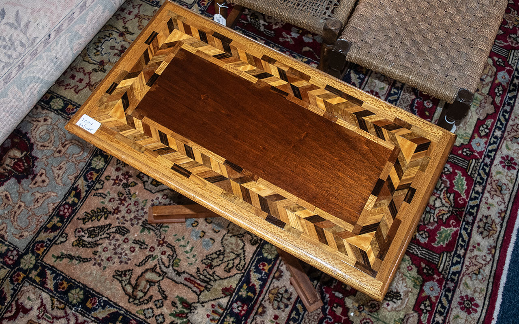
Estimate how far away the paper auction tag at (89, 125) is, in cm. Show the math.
Opposite edges: (79, 118), (97, 129)
Real size ≈ 6.5 cm
Size in the image = √((97 - 79)² + (129 - 118)²) = 21 px
Focal length ≈ 420 px
Distance from the camera = focal length · real size / size in the image = 420 · 6.5 / 21 = 130.0 cm
